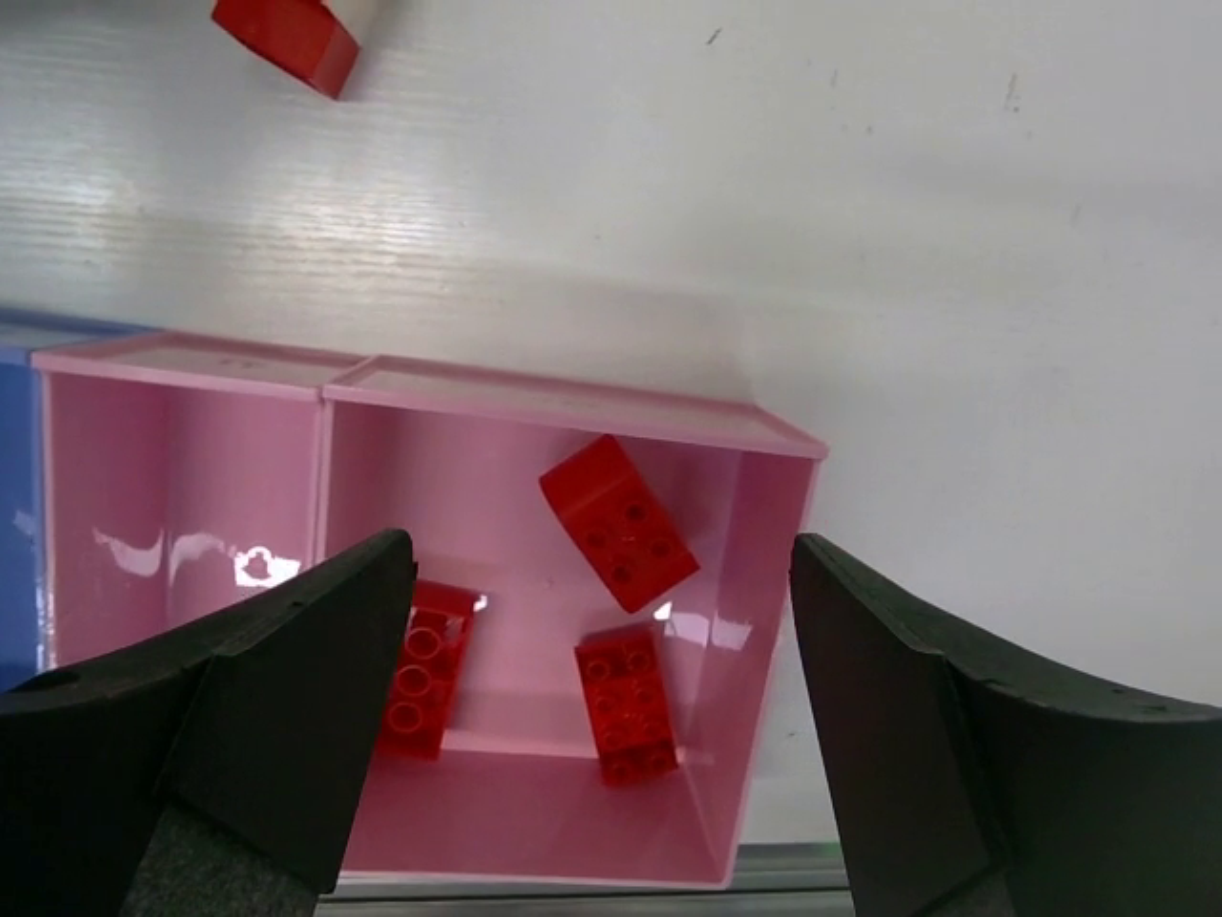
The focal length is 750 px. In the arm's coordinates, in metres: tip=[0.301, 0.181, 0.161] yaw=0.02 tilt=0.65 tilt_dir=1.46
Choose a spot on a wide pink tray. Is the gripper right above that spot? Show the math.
Wide pink tray: pixel (210, 457)
Where the gripper would land: (578, 420)
Gap right in the image ≈ -0.136 m
Gap up in the image ≈ -0.012 m
Image right, in the arm's axes = (cos(yaw), sin(yaw)) = (cos(0.02), sin(0.02)) = (1.000, 0.020)
Image up, in the arm's axes = (-sin(yaw), cos(yaw)) = (-0.020, 1.000)
Move = gap right * image right + gap up * image up = -0.136 * (1.000, 0.020) + (-0.012) * (-0.020, 1.000) = (-0.136, -0.015) m
Goal = tip + move = (0.301, 0.181) + (-0.136, -0.015) = (0.165, 0.166) m
Distance to move = sqrt((-0.136)^2 + (-0.015)^2) = 0.137 m
Lined up (within 0.02 m)? 0.137 >= 0.02, so no
